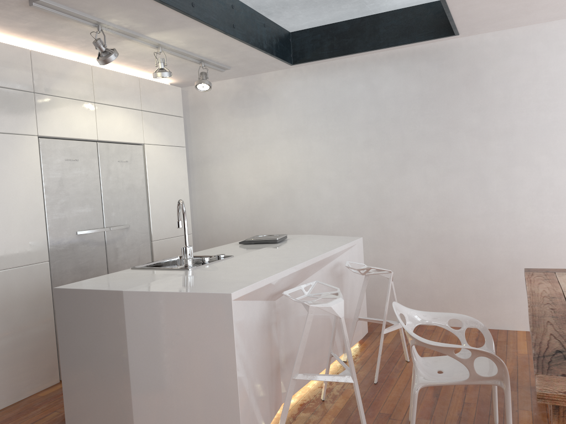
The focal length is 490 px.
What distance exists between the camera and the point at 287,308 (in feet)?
9.83

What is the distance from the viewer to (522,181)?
159 inches

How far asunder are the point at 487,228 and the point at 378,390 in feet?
6.04

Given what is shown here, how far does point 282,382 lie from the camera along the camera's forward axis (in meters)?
2.92

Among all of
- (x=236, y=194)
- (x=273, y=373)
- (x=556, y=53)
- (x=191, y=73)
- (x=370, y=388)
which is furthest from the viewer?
(x=236, y=194)

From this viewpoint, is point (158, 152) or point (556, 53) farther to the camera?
point (158, 152)

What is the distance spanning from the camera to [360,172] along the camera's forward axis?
462 centimetres

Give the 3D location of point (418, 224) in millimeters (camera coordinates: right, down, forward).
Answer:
(1221, 117, 4427)

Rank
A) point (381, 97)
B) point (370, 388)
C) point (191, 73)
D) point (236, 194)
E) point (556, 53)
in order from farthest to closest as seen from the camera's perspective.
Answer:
point (236, 194) → point (191, 73) → point (381, 97) → point (556, 53) → point (370, 388)

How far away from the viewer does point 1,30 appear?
3271 mm

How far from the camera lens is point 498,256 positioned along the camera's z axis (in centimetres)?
416

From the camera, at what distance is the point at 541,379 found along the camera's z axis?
1.42 metres

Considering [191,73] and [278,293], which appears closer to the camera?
[278,293]

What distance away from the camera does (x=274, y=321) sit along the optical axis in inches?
112

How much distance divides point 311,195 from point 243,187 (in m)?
0.78

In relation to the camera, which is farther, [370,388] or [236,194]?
[236,194]

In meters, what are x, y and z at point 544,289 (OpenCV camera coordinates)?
(1.32, 0.39, 2.48)

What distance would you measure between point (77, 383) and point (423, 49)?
371cm

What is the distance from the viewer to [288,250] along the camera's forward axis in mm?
3440

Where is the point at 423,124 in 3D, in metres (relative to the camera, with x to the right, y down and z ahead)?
(1.24, -0.78, 4.34)

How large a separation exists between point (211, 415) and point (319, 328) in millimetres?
1236

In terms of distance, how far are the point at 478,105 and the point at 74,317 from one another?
3.49m

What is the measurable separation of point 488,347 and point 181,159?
3.50m
